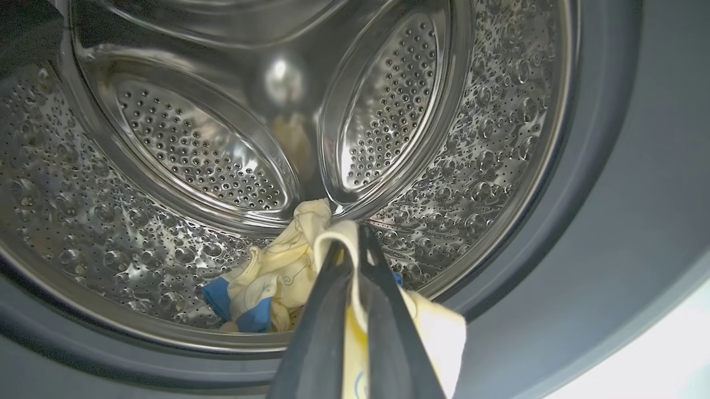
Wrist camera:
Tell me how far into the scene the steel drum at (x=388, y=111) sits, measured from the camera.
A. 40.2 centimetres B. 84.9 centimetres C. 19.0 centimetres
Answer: A. 40.2 centimetres
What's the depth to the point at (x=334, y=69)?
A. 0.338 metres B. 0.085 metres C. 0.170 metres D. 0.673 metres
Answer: A. 0.338 metres
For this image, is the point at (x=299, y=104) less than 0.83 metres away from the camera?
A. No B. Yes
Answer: B. Yes
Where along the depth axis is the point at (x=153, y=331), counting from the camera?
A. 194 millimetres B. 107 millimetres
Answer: A. 194 millimetres
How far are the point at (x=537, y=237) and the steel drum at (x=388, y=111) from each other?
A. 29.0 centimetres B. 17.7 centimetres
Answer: A. 29.0 centimetres
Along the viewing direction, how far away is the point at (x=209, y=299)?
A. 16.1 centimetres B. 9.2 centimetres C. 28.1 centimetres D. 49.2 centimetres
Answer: C. 28.1 centimetres
